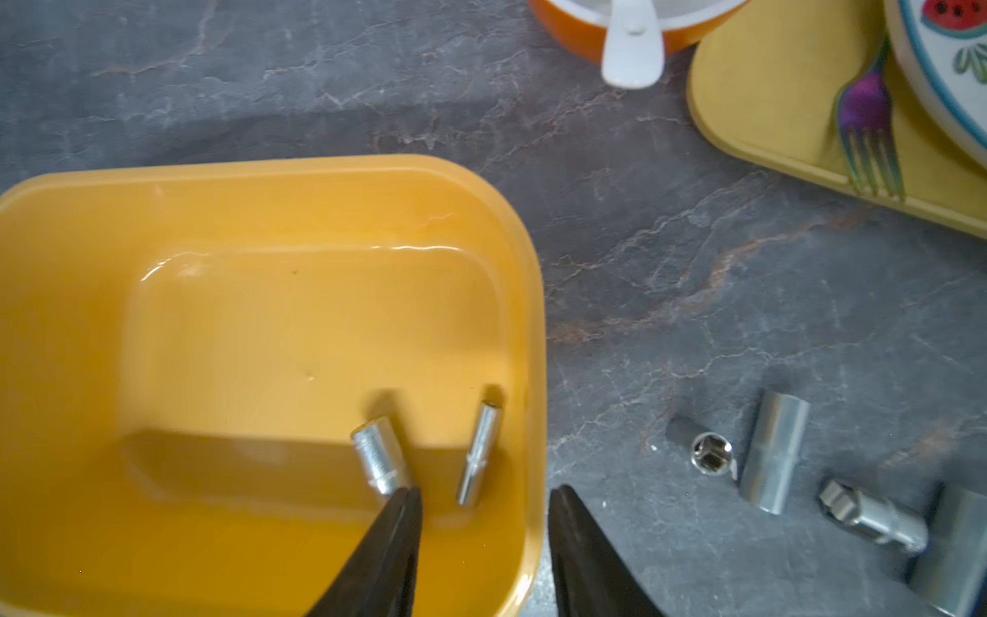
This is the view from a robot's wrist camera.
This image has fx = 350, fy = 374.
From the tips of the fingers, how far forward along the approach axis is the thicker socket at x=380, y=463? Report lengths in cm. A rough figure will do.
The thicker socket at x=380, y=463 is 5 cm ahead.
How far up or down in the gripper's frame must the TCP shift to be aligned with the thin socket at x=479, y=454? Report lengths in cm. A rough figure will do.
The up/down move of the end effector in its own frame that lines it up with the thin socket at x=479, y=454 is 5 cm down.
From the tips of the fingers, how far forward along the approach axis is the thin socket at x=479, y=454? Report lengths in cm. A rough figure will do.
The thin socket at x=479, y=454 is 6 cm ahead.
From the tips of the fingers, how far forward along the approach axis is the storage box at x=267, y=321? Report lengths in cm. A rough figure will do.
The storage box at x=267, y=321 is 10 cm ahead.
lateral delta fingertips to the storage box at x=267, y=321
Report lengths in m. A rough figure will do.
About 0.12 m to the left.
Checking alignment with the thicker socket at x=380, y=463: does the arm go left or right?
Left, as far as I can tell.
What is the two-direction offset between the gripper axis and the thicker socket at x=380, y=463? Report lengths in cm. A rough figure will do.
Shift 5 cm to the left and 5 cm down.
